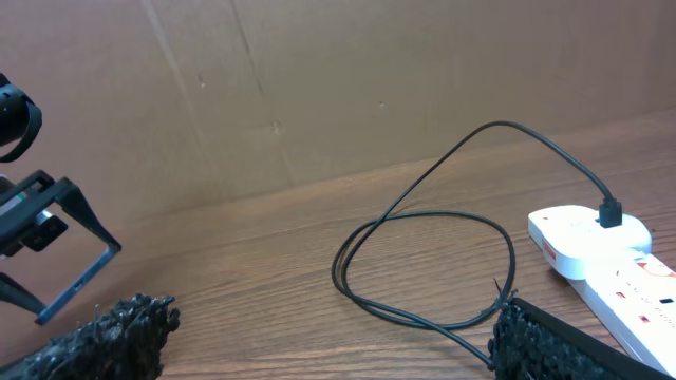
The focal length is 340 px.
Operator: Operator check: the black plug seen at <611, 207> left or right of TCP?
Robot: Right
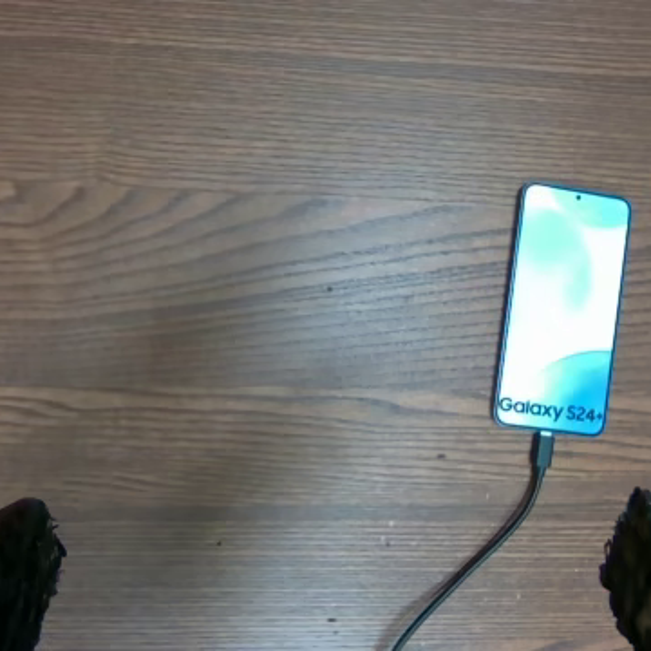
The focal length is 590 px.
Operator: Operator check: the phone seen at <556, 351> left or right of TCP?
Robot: Right
